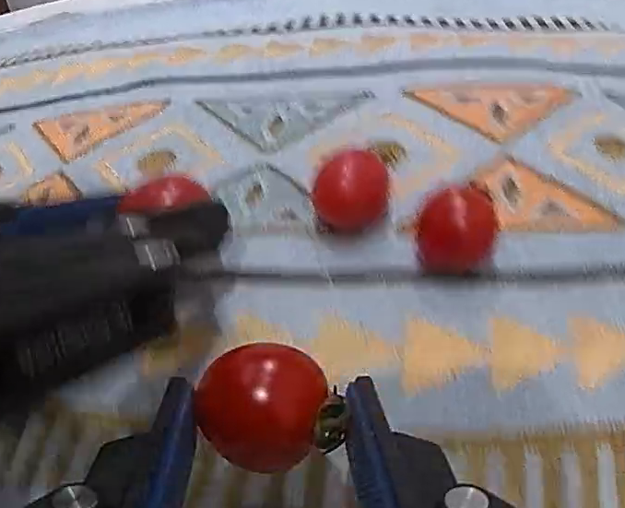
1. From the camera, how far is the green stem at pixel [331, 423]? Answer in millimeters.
approximately 116 millimeters
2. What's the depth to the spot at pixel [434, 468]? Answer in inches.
approximately 3.6 inches
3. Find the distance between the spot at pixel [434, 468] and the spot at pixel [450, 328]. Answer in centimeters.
approximately 8.5 centimeters
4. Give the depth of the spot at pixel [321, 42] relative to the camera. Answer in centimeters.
approximately 30.2 centimeters
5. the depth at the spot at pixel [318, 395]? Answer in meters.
approximately 0.118 meters
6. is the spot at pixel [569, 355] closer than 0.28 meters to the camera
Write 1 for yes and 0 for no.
1
